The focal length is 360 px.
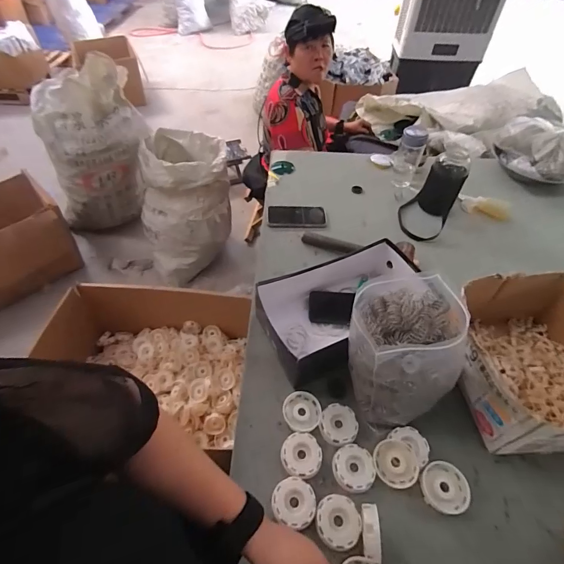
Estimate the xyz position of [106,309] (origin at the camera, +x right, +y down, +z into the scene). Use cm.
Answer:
(-67.3, 10.0, 132.2)

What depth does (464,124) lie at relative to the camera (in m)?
1.571

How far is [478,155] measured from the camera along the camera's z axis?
1293 mm

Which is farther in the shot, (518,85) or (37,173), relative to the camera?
(37,173)

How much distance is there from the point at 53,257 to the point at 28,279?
0.134 metres

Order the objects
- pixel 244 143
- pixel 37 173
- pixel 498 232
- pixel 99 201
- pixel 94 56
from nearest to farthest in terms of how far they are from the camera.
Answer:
1. pixel 498 232
2. pixel 94 56
3. pixel 99 201
4. pixel 37 173
5. pixel 244 143

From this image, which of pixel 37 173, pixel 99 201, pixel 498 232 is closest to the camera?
pixel 498 232

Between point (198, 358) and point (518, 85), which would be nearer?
point (198, 358)

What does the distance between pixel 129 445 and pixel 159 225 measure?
1.399 meters

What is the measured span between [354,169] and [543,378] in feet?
2.481

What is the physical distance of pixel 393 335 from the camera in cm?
59.3

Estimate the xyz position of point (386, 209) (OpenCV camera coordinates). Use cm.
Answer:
(30.6, -22.2, 107.0)

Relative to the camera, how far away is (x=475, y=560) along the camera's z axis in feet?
1.936

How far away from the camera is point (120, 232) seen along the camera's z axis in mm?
1917

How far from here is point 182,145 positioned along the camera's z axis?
5.432 feet

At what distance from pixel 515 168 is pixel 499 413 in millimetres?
851

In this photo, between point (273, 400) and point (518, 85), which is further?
point (518, 85)

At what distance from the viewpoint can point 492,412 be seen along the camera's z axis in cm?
64.5

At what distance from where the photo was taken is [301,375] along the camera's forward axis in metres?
0.713

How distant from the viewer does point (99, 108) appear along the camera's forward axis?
1416mm

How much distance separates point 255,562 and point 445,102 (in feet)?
6.688

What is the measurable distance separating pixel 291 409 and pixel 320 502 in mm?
150

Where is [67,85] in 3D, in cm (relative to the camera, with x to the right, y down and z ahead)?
(-90.7, -82.6, 137.0)
